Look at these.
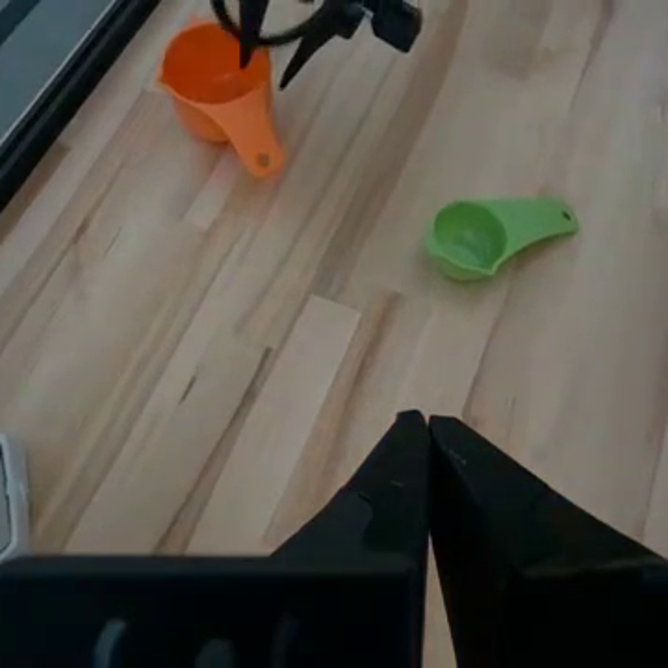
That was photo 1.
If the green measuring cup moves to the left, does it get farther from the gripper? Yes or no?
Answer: No
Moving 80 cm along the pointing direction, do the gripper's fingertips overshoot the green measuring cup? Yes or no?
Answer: Yes
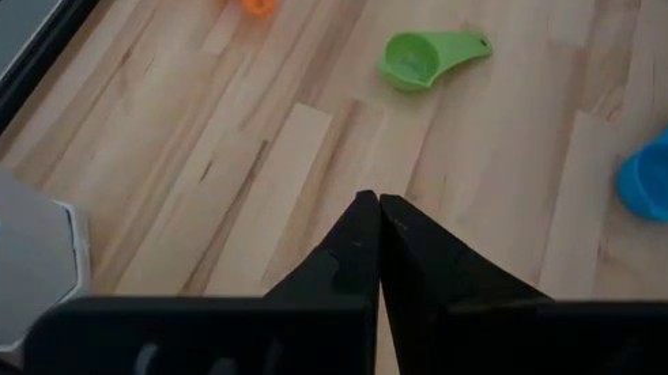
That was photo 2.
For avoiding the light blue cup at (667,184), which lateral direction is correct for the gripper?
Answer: Left
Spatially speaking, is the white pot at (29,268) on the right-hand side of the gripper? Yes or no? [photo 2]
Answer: No
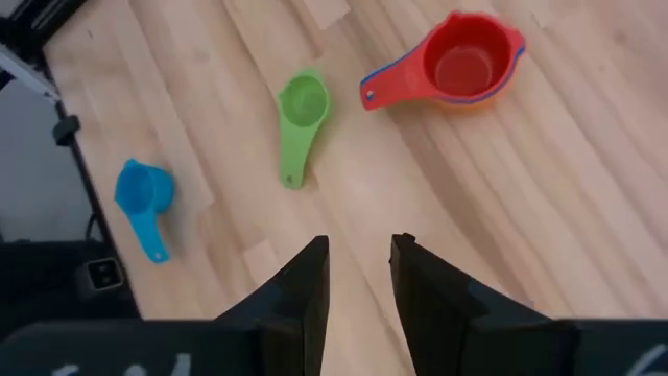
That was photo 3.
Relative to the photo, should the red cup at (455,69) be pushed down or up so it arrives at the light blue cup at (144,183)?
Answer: Down
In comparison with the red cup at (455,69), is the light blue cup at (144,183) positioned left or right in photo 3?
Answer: Left
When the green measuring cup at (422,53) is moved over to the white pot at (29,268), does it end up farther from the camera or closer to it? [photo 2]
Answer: Closer
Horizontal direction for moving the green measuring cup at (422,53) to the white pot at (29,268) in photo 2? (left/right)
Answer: Left
